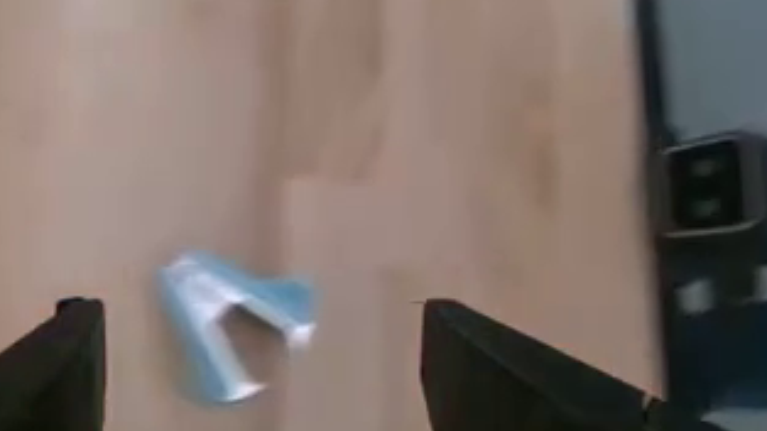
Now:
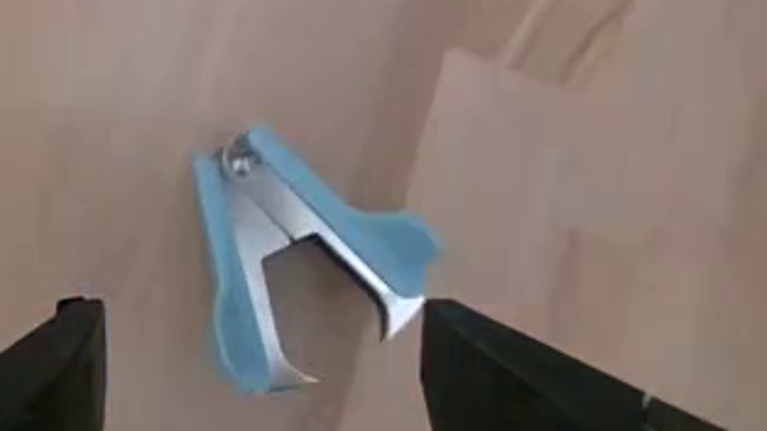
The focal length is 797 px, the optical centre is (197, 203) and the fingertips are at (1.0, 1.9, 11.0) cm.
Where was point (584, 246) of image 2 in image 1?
[394, 273]
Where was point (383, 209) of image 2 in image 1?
[274, 276]
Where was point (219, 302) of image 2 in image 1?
[187, 355]
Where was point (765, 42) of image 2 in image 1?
[465, 128]
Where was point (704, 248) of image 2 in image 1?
[461, 258]
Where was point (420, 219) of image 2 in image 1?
[296, 279]
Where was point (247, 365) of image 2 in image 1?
[218, 384]
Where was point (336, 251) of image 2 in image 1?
[249, 309]
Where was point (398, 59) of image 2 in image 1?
[258, 190]
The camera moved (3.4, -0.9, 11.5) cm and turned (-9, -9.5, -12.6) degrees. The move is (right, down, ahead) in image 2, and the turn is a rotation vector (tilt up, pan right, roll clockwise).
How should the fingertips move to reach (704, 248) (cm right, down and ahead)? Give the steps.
In image 1: (461, 258)
Lens distortion: small
With the camera's turn undone = (461, 258) rotated by (9, 9.5, 12.6) degrees = (609, 208)
Parallax in x = 609 - 704 = -95 px
Pixels from centre = 609 - 197 = 412 px
Depth = (focal length × move right - pixels from centre × move ahead) / parallax = (797 × 3.4 - 412 × 11.5) / (-95) = (2709.8 - 4738) / (-95) = -2028.2 / (-95) = 21.3 cm
Right of the camera ≈ 13.7 cm
Down from the camera ≈ 1.2 cm
Offset = (right, down, depth) - fingertips = (13.7, 1.2, 21.3) - (1.0, 1.9, 11.0) = (12.7, -0.7, 10.3) cm
Would the fingertips close on that exact spot? no
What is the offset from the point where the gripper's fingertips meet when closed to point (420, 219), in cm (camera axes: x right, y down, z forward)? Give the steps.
In image 1: (296, 279)
Lens distortion: small
With the camera's turn undone = (296, 279) rotated by (9, 9.5, 12.6) degrees = (427, 190)
Parallax in y = 190 - 219 = -29 px
Pixels from centre = 190 - 203 = -13 px
Depth = (focal length × move down - pixels from centre × move ahead) / parallax = (797 × (-0.9) - (-13) × 11.5) / (-29) = (-717.3 - (-149.5)) / (-29) = -567.8 / (-29) = 19.6 cm
Right of the camera = (x - centre x) × depth / focal length = (420 - 197) × 19.6 / 797 = 5.5 cm
Down from the camera = (y - centre y) × depth / focal length = (219 - 203) × 19.6 / 797 = 0.4 cm
Offset = (right, down, depth) - fingertips = (5.5, 0.4, 19.6) - (1.0, 1.9, 11.0) = (4.5, -1.5, 8.6) cm
Would the fingertips close on that exact spot? no
